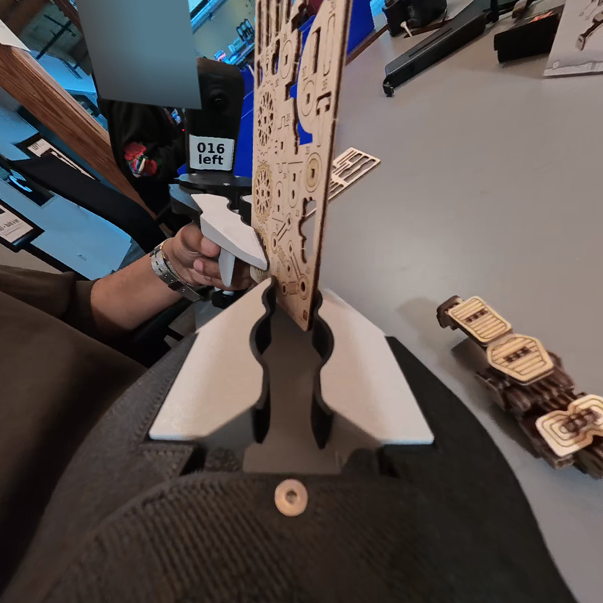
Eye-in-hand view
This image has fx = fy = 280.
**Please tell me the depth of the booklet seen at (591, 25) as seen from the camera. Use centimetres. Return JSON.**
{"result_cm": 22.7}

**Please tell me the depth of the part-built wooden model seen at (522, 375) as seen from the camera. Use centimetres. Return JSON.**
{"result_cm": 10.7}

**Please tell me the depth of the grey table seen at (465, 205) as seen from the camera. Use centimetres. Return JSON.**
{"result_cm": 22.6}

**Please tell me the depth of the spot at (520, 148) as seen from the camera. Use centimetres. Return JSON.**
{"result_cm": 23.1}

**Please tell me the depth of the spot at (345, 321) as seen from the camera. Use centimetres. Return JSON.**
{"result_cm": 10.2}

**Please tell me the depth of the spot at (371, 555) as seen from the camera. Use centimetres. Return JSON.**
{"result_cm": 4.3}

